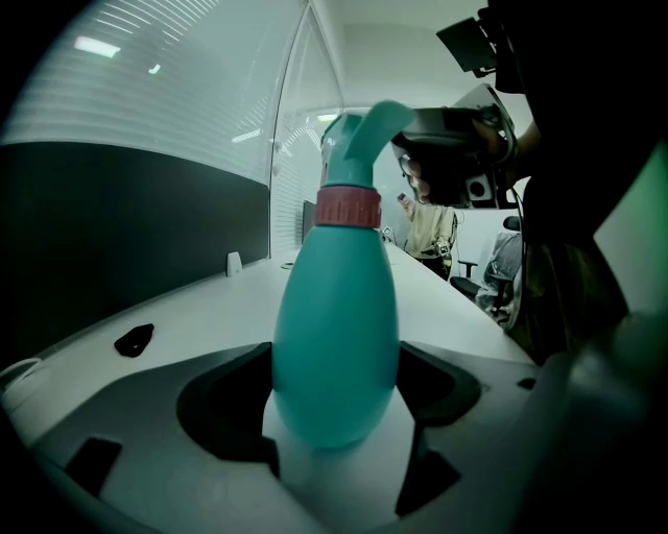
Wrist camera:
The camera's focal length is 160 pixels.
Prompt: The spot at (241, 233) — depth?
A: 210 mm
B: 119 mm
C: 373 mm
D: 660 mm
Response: C

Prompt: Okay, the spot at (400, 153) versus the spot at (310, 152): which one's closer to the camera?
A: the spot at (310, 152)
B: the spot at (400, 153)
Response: B

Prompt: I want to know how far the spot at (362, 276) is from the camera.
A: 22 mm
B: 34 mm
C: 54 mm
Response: C

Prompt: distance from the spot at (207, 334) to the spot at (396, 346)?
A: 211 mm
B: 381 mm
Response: A

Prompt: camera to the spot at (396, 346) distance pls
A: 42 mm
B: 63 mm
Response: B

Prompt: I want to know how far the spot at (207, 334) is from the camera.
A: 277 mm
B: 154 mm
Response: B

